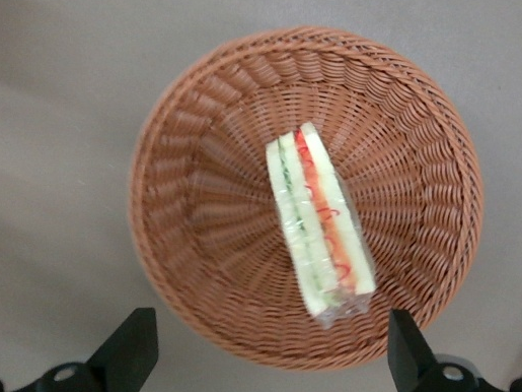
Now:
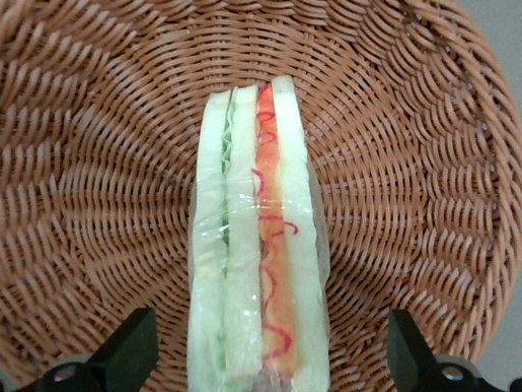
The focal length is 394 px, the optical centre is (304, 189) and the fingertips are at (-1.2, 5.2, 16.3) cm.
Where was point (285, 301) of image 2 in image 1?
[341, 250]
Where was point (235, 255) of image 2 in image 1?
[310, 234]
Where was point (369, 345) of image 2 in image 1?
[408, 271]
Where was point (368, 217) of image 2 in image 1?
[384, 190]
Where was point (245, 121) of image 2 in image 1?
[293, 157]
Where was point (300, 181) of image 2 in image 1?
[333, 185]
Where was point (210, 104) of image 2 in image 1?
[268, 151]
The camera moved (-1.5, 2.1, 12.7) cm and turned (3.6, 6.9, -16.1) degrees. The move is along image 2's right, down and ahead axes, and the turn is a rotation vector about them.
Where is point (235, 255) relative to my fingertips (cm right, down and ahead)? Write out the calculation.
Same point in image 1: (310, 234)
Lens distortion: small, but the point shifts too little to triangulate reliably
Estimated depth ≈ 14.8 cm
Right of the camera = (x - centre x) * depth / focal length = (235 - 304) * 14.8 / 394 = -2.6 cm
Down from the camera = (y - centre y) * depth / focal length = (255 - 189) * 14.8 / 394 = 2.5 cm
From the fingertips = (right, down, depth) - fingertips = (-2.6, 2.5, 14.8) - (-1.2, 5.2, 16.3) = (-1.4, -2.7, -1.5) cm
Between the fingers? no
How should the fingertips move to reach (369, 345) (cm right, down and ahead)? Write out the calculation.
Same point in image 1: (408, 271)
Lens distortion: small
With the camera's turn undone = (408, 271) rotated by (-3.6, -6.9, 16.1) degrees = (331, 314)
Disparity in x = 331 - 369 = -38 px
Pixels from centre = 331 - 304 = 27 px
Depth = (focal length * move right - pixels from centre * move ahead) / disparity = (394 * (-1.5) - 27 * 12.7) / (-38) = (-591 - 342.9) / (-38) = -933.9 / (-38) = 24.6 cm
Right of the camera = (x - centre x) * depth / focal length = (369 - 304) * 24.6 / 394 = 4.1 cm
Down from the camera = (y - centre y) * depth / focal length = (345 - 189) * 24.6 / 394 = 9.7 cm
From the fingertips = (right, down, depth) - fingertips = (4.1, 9.7, 24.6) - (-1.2, 5.2, 16.3) = (5.3, 4.5, 8.3) cm
Between the fingers? no
